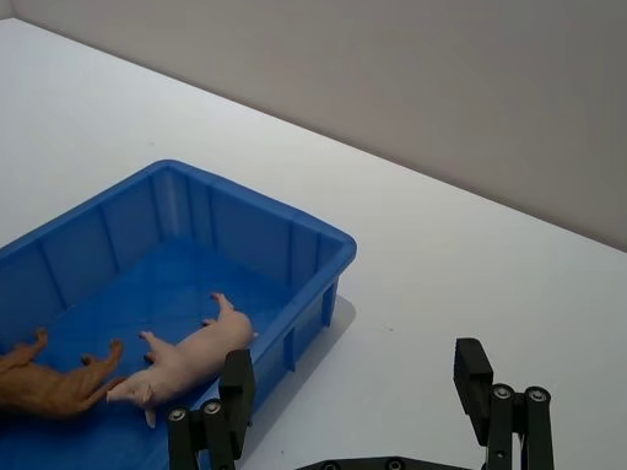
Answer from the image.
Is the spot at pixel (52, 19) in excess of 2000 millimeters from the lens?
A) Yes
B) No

B

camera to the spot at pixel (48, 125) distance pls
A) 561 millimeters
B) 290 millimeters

A

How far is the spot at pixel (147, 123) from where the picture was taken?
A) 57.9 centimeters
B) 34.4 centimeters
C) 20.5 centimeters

A

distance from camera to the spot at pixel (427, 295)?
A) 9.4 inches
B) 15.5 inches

B

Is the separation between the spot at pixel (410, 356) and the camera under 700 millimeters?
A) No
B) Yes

B

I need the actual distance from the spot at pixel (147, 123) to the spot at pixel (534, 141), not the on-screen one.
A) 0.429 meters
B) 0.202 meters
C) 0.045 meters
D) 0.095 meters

A

